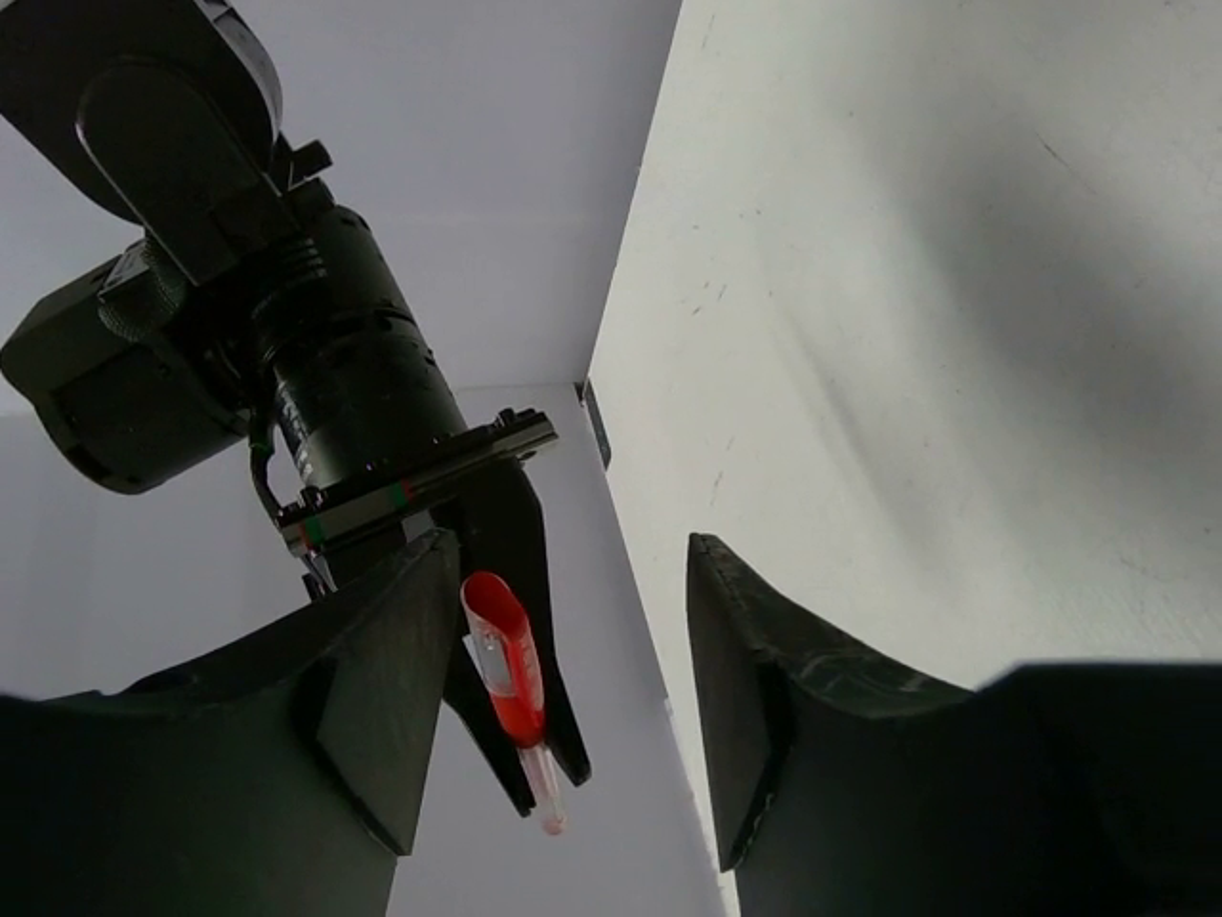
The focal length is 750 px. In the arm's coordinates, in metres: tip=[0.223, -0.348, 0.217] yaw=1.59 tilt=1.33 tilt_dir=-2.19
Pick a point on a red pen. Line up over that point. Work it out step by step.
Red pen: at (503, 639)
Going straight down, the gripper lands at: (569, 549)
Error right in the picture ≈ 0.005 m, ignoring height (the point only appears left of the landing spot because of the viewpoint)
Error up in the picture ≈ -0.015 m
Picture right, in the arm's axes = (cos(yaw), sin(yaw)) = (cos(1.59), sin(1.59)) = (-0.019, 1.000)
Picture up, in the arm's axes = (-sin(yaw), cos(yaw)) = (-1.000, -0.019)
Move = error right × picture right + error up × picture up = 0.005 × (-0.019, 1.000) + (-0.015) × (-1.000, -0.019) = (0.015, 0.005) m
New position = tip + move = (0.223, -0.348) + (0.015, 0.005) = (0.238, -0.343) m
Distance to move = √(0.015² + 0.005²) = 0.016 m
Lined up before the move (within 0.02 m)? 0.016 < 0.02, so yes
